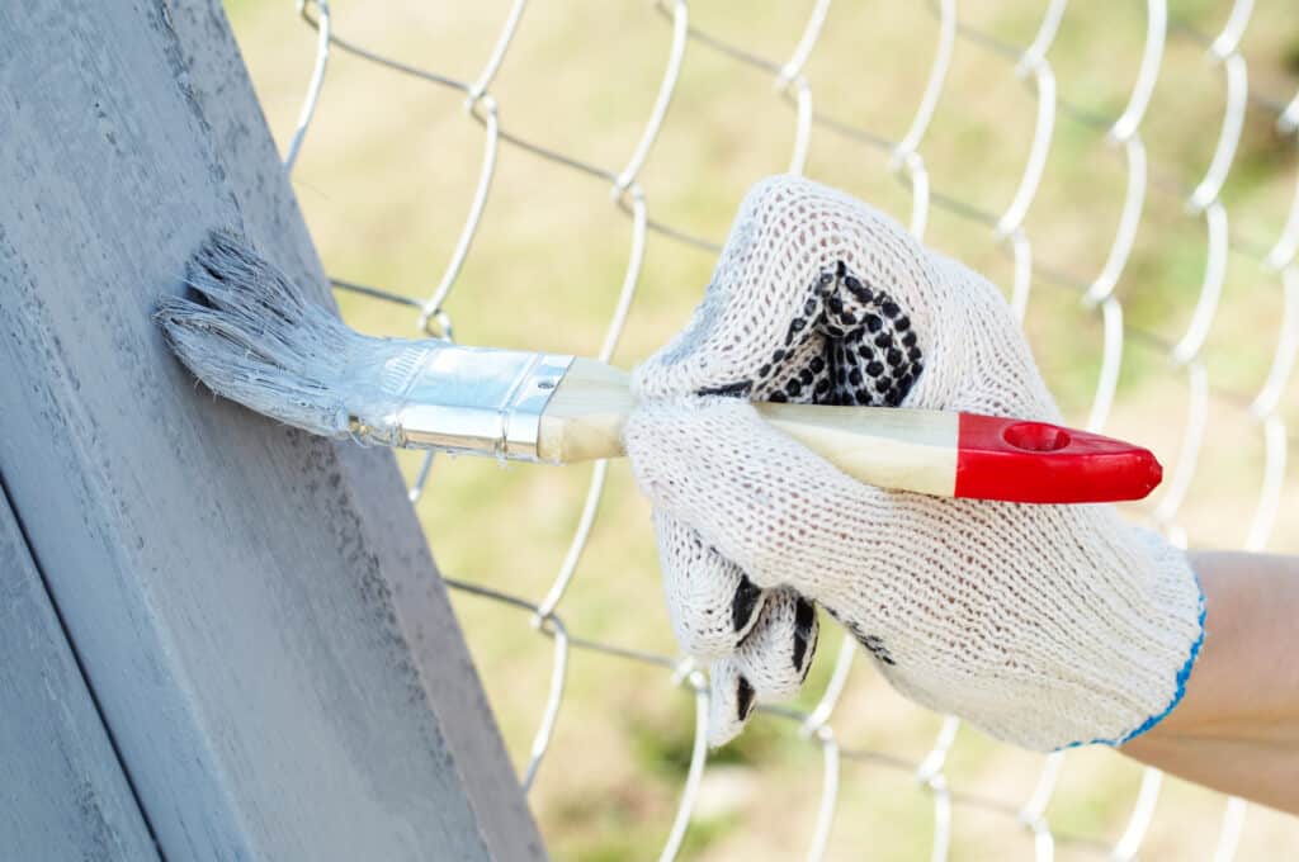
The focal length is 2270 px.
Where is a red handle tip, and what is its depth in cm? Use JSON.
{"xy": [1048, 463], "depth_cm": 52.3}
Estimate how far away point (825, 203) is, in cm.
54.4
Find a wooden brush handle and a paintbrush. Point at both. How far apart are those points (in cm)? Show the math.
Wooden brush handle: at (884, 446), depth ≈ 53.7 cm
Paintbrush: at (576, 396), depth ≈ 53.5 cm
Offset across the image ≈ 7.4 cm
Depth offset = 53.7 − 53.5 = 0.2 cm
Total distance = √(offset across the image² + depth offset²) = √(7.4² + 0.2²) = 7.4 cm
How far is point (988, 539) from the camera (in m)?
0.581
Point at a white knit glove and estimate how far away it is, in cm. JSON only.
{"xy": [870, 546], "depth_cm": 55.4}
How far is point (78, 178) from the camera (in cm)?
49.5
